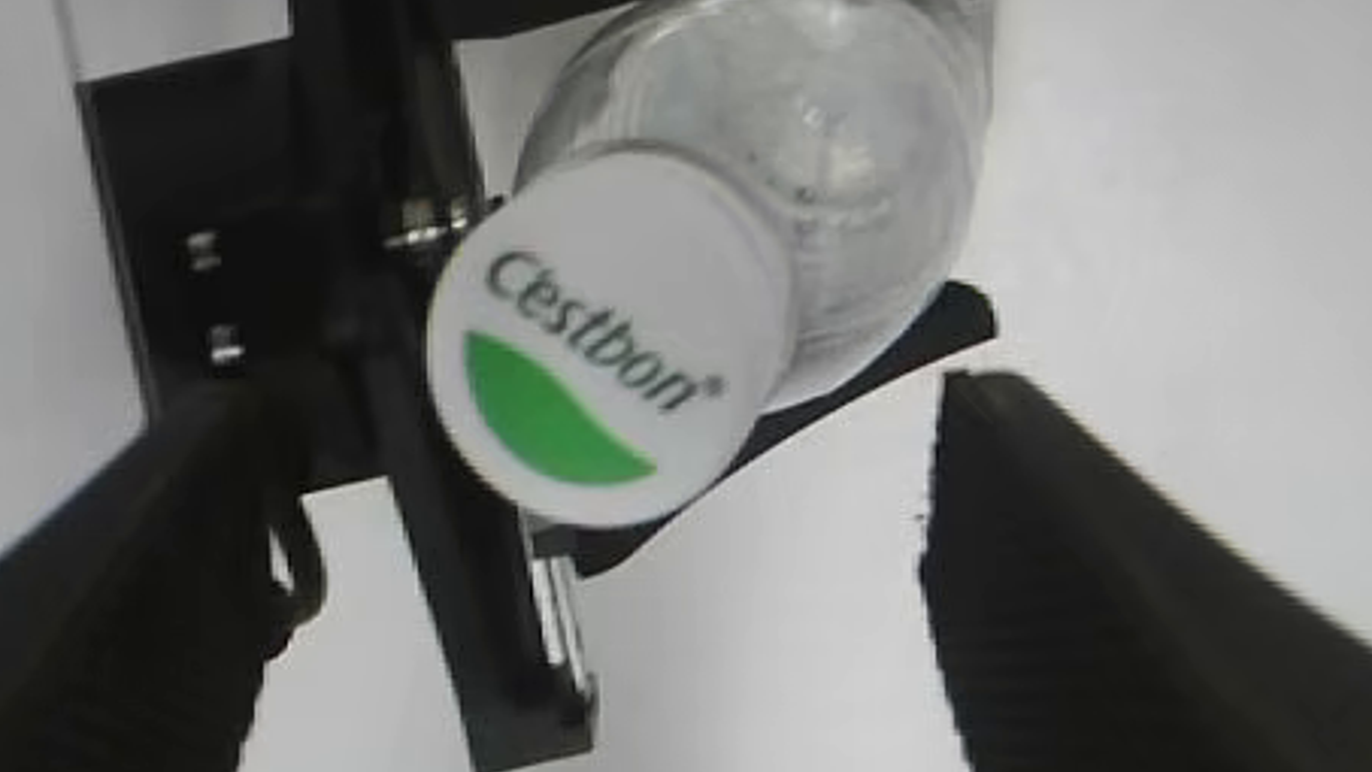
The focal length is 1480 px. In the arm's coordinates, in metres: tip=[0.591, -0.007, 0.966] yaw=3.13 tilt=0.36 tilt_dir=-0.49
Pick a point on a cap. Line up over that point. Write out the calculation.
Cap: at (601, 361)
Where the gripper would land: (644, 423)
Error right in the image: about -0.004 m
Error up in the image: about 0.005 m
Image right, in the arm's axes = (cos(yaw), sin(yaw)) = (cos(3.13), sin(3.13)) = (-1.000, 0.012)
Image up, in the arm's axes = (-sin(yaw), cos(yaw)) = (-0.012, -1.000)
Move = error right * image right + error up * image up = -0.004 * (-1.000, 0.012) + 0.005 * (-0.012, -1.000) = (0.004, -0.005) m
New position = tip + move = (0.591, -0.007) + (0.004, -0.005) = (0.595, -0.012) m
Distance to move = sqrt(0.004^2 + (-0.005)^2) = 0.006 m
Already lined up (within 0.02 m)? 0.006 < 0.02, so yes
